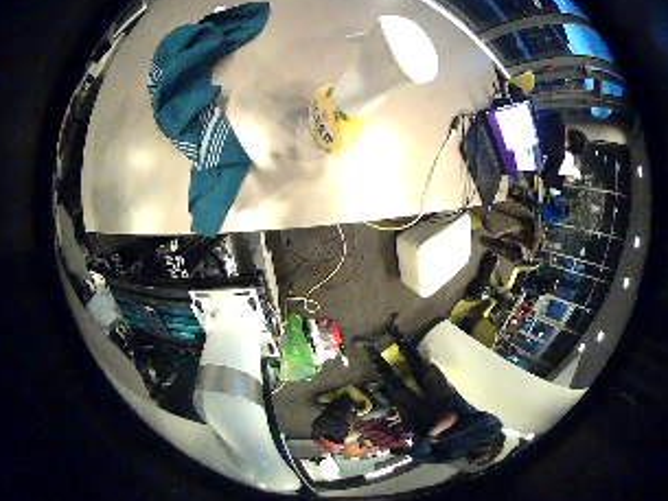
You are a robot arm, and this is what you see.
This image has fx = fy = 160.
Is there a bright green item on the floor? Yes, there is.
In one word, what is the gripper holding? Nothing
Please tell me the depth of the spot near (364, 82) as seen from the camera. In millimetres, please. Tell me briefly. 86 mm or so.
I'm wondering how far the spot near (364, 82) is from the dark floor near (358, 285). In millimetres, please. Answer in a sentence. The distance is about 1315 mm.
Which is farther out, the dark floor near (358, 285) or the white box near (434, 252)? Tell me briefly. The dark floor, by depth.
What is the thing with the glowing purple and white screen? It looks like a laptop that is switched on.
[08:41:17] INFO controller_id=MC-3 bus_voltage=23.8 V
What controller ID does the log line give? The controller ID is MC-3.
